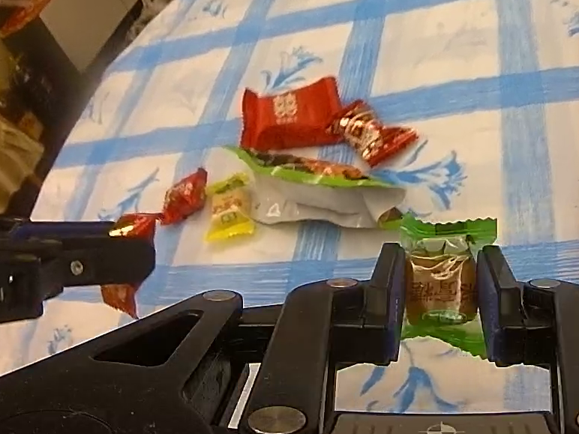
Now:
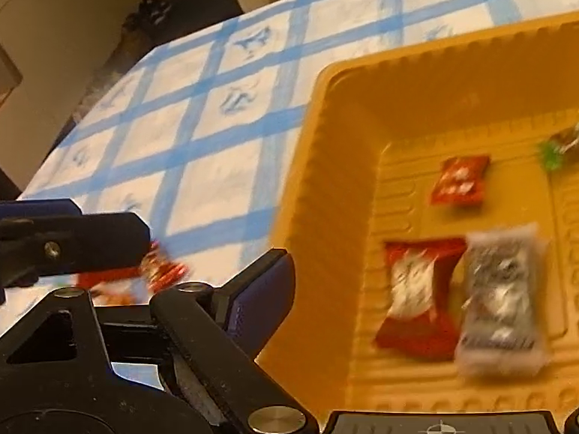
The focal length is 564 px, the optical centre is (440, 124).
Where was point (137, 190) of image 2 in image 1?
[312, 42]
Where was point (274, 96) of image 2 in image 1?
out of view
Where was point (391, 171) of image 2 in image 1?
out of view
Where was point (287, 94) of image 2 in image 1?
out of view
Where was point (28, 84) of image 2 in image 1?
out of view
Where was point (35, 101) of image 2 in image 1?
out of view
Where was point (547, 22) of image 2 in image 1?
out of view
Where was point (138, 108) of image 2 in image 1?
out of view
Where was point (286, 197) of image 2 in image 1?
out of view
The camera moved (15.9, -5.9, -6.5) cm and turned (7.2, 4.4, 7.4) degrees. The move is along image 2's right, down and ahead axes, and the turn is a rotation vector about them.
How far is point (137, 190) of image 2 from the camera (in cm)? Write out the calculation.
Match in image 1: (312, 42)
Lens distortion: too large to triangulate
Depth by eye: about 48.7 cm
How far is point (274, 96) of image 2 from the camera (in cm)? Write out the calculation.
Match in image 1: out of view, so can't triangulate
Depth by eye: about 53.2 cm
